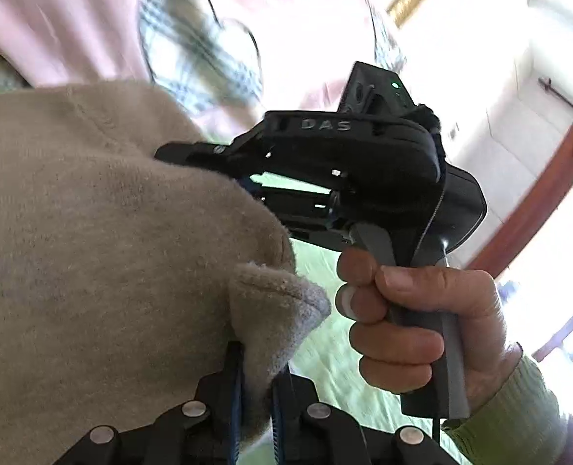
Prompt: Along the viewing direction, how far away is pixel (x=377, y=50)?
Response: Somewhere near 53.1 centimetres.

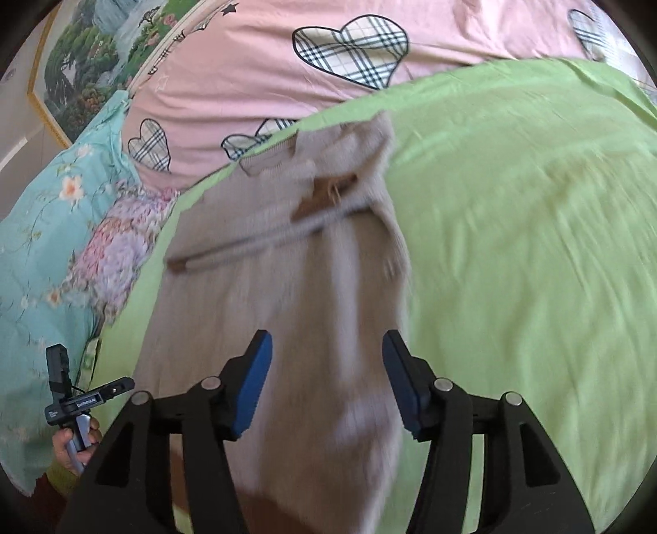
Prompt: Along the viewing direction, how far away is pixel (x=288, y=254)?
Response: Somewhere near 28.7 centimetres.

